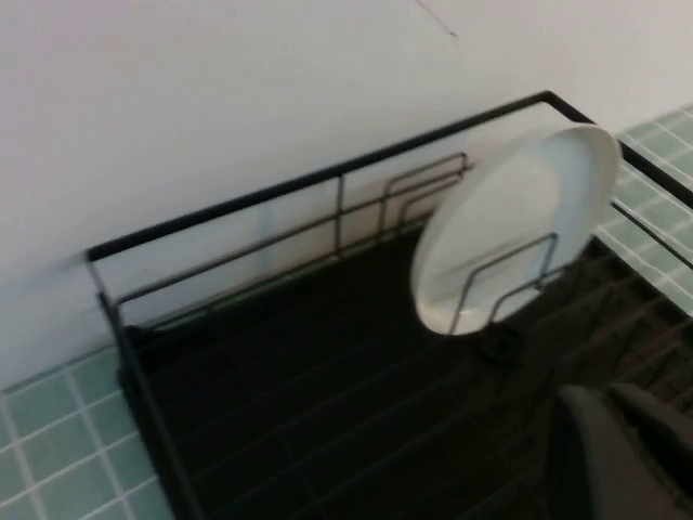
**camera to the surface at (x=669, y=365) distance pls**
Somewhere near 53.7 cm.

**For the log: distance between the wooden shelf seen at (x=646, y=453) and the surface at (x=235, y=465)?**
I can't tell, because I don't see any wooden shelf.

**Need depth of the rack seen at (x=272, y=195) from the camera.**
That's 48.1 cm.

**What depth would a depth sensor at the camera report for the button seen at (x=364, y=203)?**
I don't see a button.

